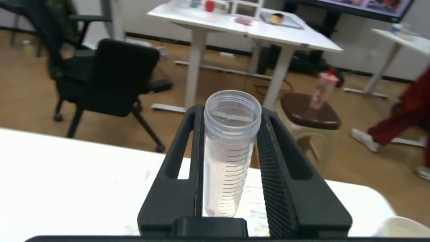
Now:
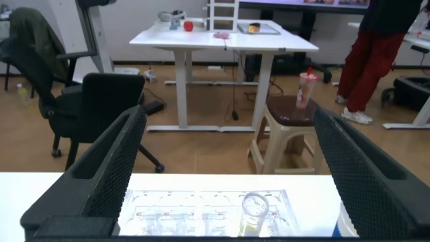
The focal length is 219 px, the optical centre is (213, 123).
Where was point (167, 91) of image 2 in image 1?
[176, 71]
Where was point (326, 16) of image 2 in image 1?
[350, 18]
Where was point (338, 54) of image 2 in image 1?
[355, 59]
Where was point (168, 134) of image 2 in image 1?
[172, 114]
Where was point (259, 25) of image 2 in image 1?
[282, 16]
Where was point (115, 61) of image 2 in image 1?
[126, 32]
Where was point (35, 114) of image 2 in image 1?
[41, 74]
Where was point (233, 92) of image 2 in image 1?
[245, 82]
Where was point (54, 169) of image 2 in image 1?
[54, 132]
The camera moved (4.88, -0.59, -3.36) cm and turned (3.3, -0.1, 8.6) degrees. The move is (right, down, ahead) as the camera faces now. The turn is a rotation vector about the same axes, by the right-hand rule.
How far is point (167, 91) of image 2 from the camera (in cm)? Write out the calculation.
Match in image 1: (176, 71)
Lens distortion: small
With the camera's turn undone = (176, 71) rotated by (-3.3, 0.1, -8.6) degrees = (170, 90)
Shift in x = 170 − 167 = 3 px, too small to triangulate
Depth by eye ≈ 239.2 cm
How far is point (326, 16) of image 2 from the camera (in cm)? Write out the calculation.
Match in image 1: (350, 18)
Lens distortion: small
With the camera's turn undone = (350, 18) rotated by (-3.3, 0.1, -8.6) degrees = (331, 14)
Shift in x = 331 − 326 = 5 px, too small to triangulate
Depth by eye ≈ 278.9 cm
